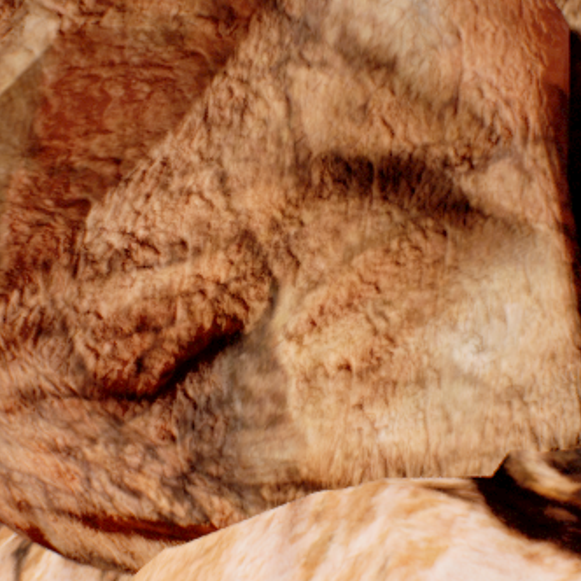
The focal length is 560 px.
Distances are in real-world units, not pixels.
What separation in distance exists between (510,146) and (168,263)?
9.71 ft

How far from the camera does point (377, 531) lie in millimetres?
3694

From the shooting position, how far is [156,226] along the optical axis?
451 cm

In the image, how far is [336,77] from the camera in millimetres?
4472

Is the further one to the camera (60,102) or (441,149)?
(441,149)

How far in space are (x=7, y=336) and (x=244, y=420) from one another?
6.46 ft

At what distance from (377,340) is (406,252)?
775 mm

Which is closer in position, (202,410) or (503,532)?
(503,532)

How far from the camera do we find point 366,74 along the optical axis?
4449 millimetres

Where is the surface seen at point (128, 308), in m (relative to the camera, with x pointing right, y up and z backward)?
(-1.29, -0.13, -4.45)

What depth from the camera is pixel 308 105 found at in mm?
4528

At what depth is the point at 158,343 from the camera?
4500 millimetres

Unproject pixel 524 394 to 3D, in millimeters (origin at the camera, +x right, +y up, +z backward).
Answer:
(1830, -800, -4478)

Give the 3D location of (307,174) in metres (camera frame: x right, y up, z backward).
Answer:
(0.14, 0.98, -4.60)

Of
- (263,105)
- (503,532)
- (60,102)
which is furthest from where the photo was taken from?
(263,105)

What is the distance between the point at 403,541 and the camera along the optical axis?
137 inches

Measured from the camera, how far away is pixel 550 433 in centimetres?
439

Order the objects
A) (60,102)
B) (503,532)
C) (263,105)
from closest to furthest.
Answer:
(503,532) → (60,102) → (263,105)

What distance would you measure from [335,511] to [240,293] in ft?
5.81

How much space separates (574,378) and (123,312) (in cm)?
360

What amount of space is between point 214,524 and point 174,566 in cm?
46

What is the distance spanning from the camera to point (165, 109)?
464 cm
